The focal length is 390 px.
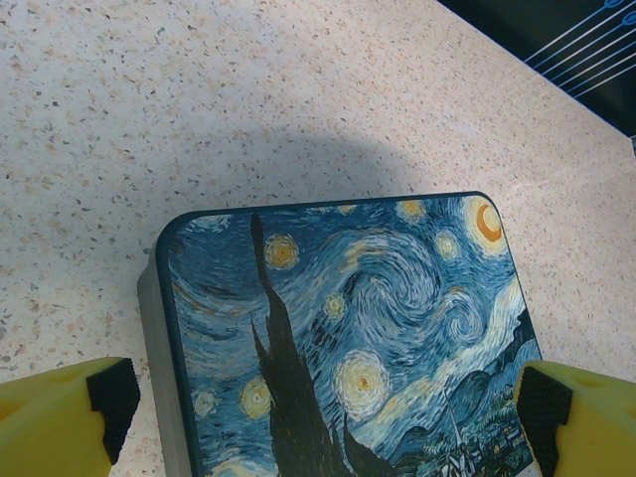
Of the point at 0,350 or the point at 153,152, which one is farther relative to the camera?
the point at 153,152

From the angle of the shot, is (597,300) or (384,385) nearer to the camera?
(384,385)

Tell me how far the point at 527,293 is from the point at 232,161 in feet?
0.884

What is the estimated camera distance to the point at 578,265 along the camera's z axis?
0.387 m

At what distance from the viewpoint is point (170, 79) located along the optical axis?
211mm

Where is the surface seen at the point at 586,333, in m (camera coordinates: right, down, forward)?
(0.255, 0.090, 0.362)

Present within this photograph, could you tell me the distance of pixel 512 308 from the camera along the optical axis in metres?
0.191

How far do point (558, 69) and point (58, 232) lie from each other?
556 mm

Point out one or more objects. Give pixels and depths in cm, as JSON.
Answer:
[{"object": "Starry Night tin", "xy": [348, 297], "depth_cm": 14.3}]

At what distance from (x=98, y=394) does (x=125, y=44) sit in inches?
7.51

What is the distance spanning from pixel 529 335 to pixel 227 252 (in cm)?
15.9

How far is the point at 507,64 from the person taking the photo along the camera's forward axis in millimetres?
419

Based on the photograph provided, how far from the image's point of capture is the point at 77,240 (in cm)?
16.9

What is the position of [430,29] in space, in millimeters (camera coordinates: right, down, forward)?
(105, -195, 359)

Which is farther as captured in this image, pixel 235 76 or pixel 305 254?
pixel 235 76

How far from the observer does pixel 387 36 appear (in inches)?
12.62

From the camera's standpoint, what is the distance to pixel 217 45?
23.2 cm

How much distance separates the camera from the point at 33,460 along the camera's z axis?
0.064 meters
